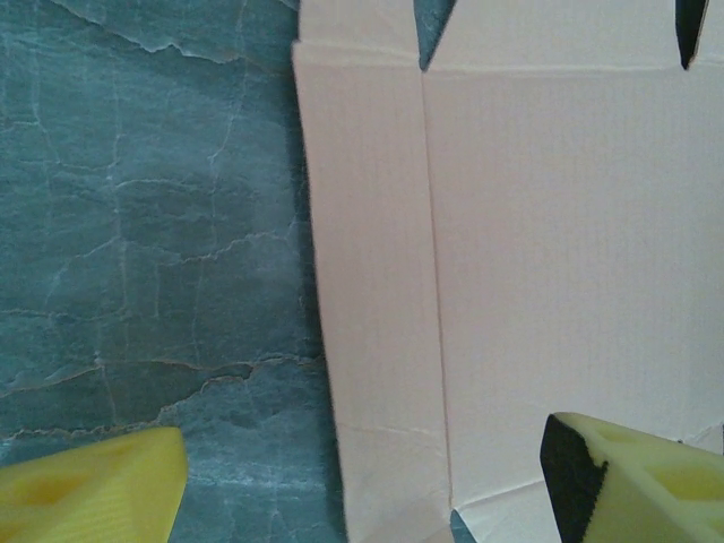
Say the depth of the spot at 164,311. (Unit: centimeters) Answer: about 11.3 cm
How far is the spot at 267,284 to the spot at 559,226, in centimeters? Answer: about 10.1 cm
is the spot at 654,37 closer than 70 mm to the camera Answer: no
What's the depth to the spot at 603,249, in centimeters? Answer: about 16.0 cm
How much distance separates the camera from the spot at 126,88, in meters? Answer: about 0.105 m
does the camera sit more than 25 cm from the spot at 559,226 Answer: no
